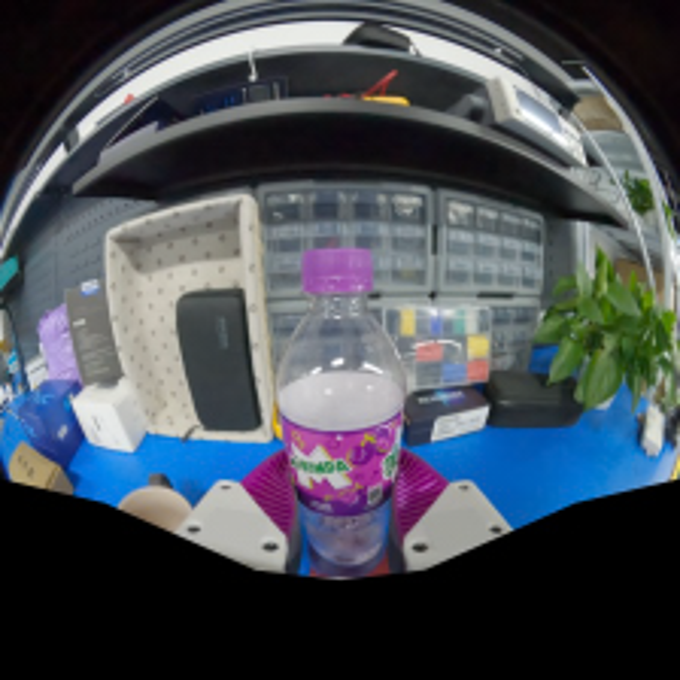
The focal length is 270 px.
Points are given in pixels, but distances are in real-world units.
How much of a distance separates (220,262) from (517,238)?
1.753ft

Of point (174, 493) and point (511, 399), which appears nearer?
point (174, 493)

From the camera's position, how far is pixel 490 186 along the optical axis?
473 mm

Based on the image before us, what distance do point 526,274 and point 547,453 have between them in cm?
34.9

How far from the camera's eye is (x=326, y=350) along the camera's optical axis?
9.5 centimetres

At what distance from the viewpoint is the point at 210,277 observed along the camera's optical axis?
1.191 ft

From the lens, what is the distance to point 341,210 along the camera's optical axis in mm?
373

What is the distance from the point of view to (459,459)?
321 mm

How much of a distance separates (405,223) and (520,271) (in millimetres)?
267

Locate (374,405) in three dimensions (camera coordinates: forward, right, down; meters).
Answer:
(0.094, 0.012, 0.024)

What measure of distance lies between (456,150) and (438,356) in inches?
13.09

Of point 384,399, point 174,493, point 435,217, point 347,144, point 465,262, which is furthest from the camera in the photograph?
point 465,262

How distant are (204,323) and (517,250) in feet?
1.813

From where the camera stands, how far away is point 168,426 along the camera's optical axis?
0.371 m

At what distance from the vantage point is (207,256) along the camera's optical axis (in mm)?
352

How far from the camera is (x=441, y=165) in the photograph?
401 mm

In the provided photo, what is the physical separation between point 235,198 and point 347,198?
175 mm

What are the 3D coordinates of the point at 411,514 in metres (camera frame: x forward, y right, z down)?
(0.080, 0.026, 0.065)

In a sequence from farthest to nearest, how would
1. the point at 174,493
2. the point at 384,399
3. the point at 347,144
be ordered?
1. the point at 347,144
2. the point at 174,493
3. the point at 384,399

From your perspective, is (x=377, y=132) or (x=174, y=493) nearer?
(x=174, y=493)

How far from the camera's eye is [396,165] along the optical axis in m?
0.447

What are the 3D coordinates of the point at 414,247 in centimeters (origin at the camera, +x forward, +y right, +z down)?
(40.0, 11.8, -14.8)

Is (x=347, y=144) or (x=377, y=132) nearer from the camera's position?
(x=377, y=132)
